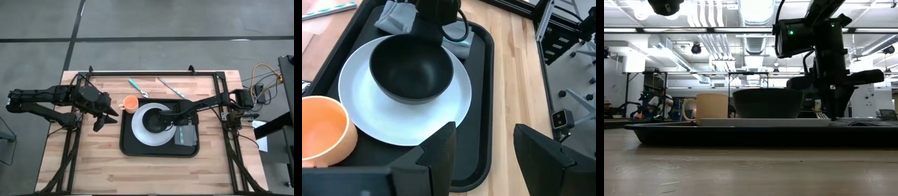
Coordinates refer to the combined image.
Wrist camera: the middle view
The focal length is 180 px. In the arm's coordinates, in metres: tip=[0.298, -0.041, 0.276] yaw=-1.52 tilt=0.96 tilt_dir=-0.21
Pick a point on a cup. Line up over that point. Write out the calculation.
Cup: at (316, 130)
Where the gripper would land: (423, 185)
Error right in the picture: about -0.189 m
Error up in the picture: about 0.072 m
Picture right, in the arm's axes = (cos(yaw), sin(yaw)) = (cos(-1.52), sin(-1.52)) = (0.051, -0.999)
Picture up, in the arm's axes = (-sin(yaw), cos(yaw)) = (0.999, 0.051)
Move = error right * picture right + error up * picture up = -0.189 * (0.051, -0.999) + 0.072 * (0.999, 0.051) = (0.062, 0.192) m
New position = tip + move = (0.298, -0.041) + (0.062, 0.192) = (0.360, 0.151) m
Length of the move = sqrt(0.062^2 + 0.192^2) = 0.202 m
Lined up before the move (within 0.02 m)? 0.202 >= 0.02, so no
